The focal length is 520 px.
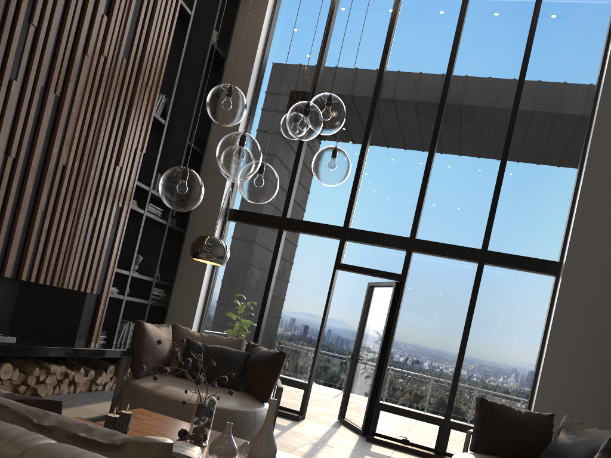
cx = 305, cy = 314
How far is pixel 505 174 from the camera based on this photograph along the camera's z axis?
6.27m

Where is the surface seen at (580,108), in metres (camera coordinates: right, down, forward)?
(3.22, -2.40, 6.10)

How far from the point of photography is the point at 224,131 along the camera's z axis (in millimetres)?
7102

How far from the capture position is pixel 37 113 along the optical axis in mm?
4337

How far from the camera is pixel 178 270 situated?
711 centimetres

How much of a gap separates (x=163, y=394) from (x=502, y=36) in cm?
585

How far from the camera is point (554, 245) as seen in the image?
605 centimetres

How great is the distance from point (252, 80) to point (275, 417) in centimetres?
473

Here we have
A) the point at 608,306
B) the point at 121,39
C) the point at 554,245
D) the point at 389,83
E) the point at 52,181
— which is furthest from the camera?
the point at 389,83

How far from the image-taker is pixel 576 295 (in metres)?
5.69

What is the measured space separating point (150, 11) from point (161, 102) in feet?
3.35

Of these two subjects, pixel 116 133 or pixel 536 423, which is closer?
pixel 536 423

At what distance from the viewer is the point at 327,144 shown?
6.95 m

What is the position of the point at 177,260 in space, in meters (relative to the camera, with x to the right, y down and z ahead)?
(-1.73, -0.73, 7.08)

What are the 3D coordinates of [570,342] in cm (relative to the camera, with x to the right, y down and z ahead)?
(287, 31, 567)

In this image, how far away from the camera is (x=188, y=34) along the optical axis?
627 centimetres

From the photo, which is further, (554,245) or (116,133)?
(554,245)

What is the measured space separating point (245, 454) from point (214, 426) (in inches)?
59.3

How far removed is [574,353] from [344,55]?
187 inches

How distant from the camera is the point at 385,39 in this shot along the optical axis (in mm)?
6860

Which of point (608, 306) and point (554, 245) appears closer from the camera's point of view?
point (608, 306)

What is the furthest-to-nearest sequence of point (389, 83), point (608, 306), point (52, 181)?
point (389, 83), point (608, 306), point (52, 181)

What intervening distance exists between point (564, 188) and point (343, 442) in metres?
3.89
